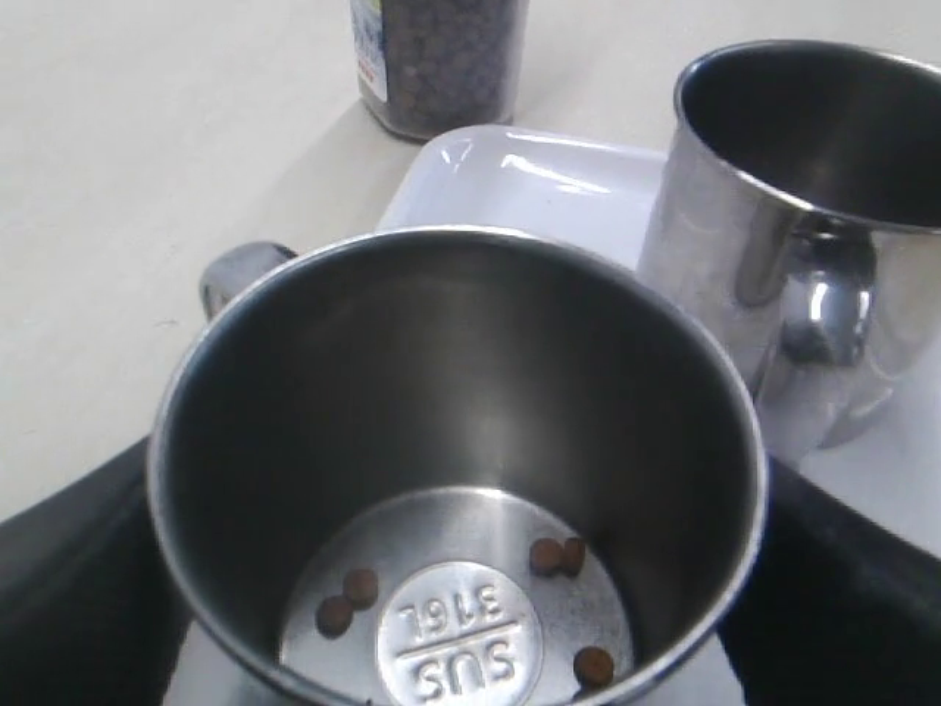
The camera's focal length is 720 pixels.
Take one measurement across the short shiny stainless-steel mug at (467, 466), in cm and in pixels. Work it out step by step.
True size ≈ 7.1 cm
Endpoints: (147, 466), (766, 466)
Apparent size = 766 - 147 = 619 px
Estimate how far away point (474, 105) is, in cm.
29.4
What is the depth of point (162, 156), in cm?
26.7
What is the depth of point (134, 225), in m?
0.238
